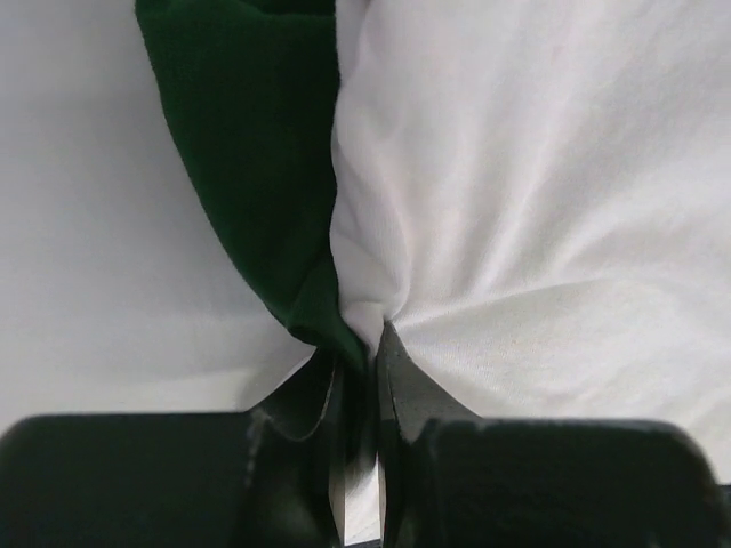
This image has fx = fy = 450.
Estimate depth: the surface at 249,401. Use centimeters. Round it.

About 17 cm

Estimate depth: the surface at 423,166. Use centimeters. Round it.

About 12 cm

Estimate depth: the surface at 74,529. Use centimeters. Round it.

About 3 cm

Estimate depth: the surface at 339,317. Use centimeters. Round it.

About 13 cm

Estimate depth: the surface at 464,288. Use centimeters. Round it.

About 15 cm

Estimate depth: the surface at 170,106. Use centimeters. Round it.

About 10 cm

